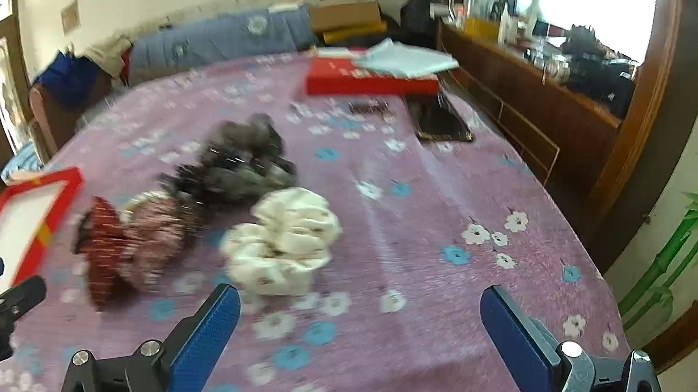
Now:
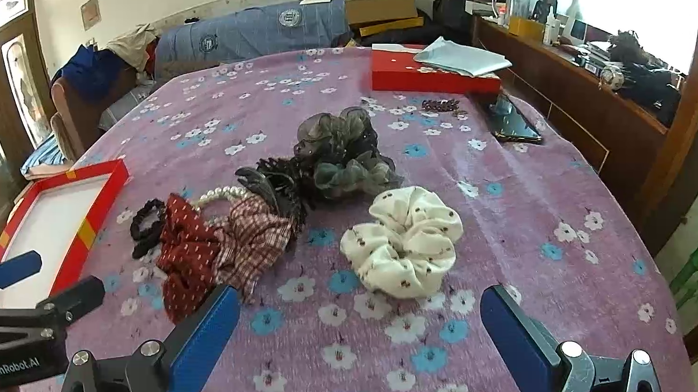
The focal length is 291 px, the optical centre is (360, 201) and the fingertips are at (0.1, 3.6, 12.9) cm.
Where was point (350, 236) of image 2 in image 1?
[231, 235]
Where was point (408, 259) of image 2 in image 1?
[276, 258]
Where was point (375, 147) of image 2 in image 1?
[278, 151]
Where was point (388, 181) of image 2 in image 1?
[280, 184]
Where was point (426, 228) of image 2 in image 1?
[295, 229]
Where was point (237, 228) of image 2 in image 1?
[139, 227]
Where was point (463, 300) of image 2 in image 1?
[337, 301]
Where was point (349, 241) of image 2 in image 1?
[228, 240]
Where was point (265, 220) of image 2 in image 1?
[161, 219]
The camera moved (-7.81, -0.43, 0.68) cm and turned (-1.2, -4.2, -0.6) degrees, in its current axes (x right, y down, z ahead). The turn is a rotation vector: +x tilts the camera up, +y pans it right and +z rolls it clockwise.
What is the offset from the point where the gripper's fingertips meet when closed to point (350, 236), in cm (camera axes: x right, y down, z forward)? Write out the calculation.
Same point in image 1: (231, 235)
Lens distortion: too large to triangulate
Estimated depth ≈ 21.4 cm
Right of the camera = (x − centre x) × depth / focal length = (350 − 360) × 21.4 / 291 = -0.7 cm
Down from the camera = (y − centre y) × depth / focal length = (236 − 201) × 21.4 / 291 = 2.6 cm
Offset = (right, down, depth) − fingertips = (-0.7, 2.6, 21.4) − (0.1, 3.6, 12.9) = (-0.8, -1.0, 8.5) cm
Between the fingers? no
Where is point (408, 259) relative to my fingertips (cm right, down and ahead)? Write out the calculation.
Same point in image 1: (276, 258)
Lens distortion: small
Without the rotation = (276, 258) rotated by (1.2, 4.2, 0.6) degrees = (298, 250)
Parallax in x = 298 − 408 = -110 px
Pixels from centre = 298 − 360 = -62 px
Depth = (focal length × move right − pixels from centre × move ahead) / parallax = (291 × (-7.81) − (-62) × 0.68) / (-110) = (-2272.71 − (-42.16)) / (-110) = -2230.55 / (-110) = 20.3 cm
Right of the camera = (x − centre x) × depth / focal length = (408 − 360) × 20.3 / 291 = 3.3 cm
Down from the camera = (y − centre y) × depth / focal length = (259 − 201) × 20.3 / 291 = 4.0 cm
Offset = (right, down, depth) − fingertips = (3.3, 4.0, 20.3) − (0.1, 3.6, 12.9) = (3.2, 0.4, 7.4) cm
Between the fingers? no
